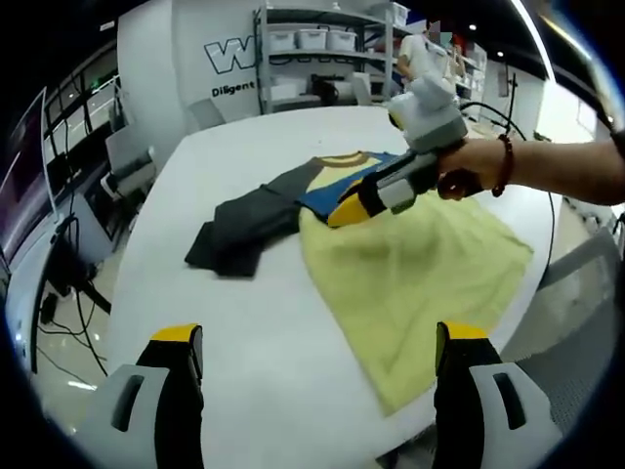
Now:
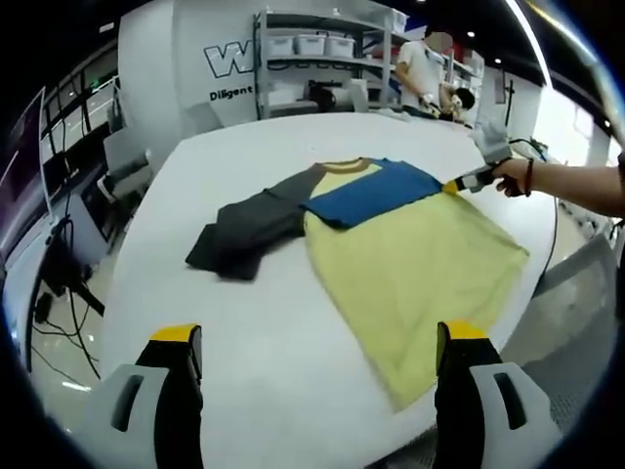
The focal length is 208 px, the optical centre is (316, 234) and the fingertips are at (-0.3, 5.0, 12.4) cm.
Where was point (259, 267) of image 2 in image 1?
[258, 263]
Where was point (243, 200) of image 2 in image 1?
[240, 197]
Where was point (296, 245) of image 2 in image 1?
[292, 241]
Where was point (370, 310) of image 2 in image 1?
[365, 308]
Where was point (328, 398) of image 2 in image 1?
[323, 399]
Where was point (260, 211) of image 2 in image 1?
[256, 207]
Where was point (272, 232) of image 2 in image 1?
[269, 227]
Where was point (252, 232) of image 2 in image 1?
[249, 229]
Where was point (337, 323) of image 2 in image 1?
[331, 322]
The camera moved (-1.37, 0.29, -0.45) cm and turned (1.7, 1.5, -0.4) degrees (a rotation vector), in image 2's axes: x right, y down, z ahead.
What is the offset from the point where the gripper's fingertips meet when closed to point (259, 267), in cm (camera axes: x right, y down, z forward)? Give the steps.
In image 1: (258, 263)
Lens distortion: small
Corrected for the turn = (258, 263) rotated by (-1.7, -1.5, 0.4) degrees = (252, 269)
Shift in x = 252 - 259 = -7 px, too small to triangulate
Depth by eye ~ 24.0 cm
Right of the camera ~ -6.9 cm
Down from the camera ~ 3.9 cm
Offset = (right, down, depth) - fingertips = (-6.9, 3.9, 24.0) - (-0.3, 5.0, 12.4) = (-6.6, -1.1, 11.6) cm
If I closed now, would that point be between the fingertips? no
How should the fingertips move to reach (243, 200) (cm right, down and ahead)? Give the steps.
In image 1: (240, 197)
Lens distortion: small
Corrected for the turn = (240, 197) rotated by (-1.7, -1.5, 0.4) degrees = (234, 202)
Shift in x = 234 - 243 = -9 px, too small to triangulate
Depth by eye ~ 33.5 cm
Right of the camera ~ -12.5 cm
Down from the camera ~ -5.8 cm
Offset = (right, down, depth) - fingertips = (-12.5, -5.8, 33.5) - (-0.3, 5.0, 12.4) = (-12.2, -10.8, 21.1) cm
If I closed now, would that point be between the fingertips? no
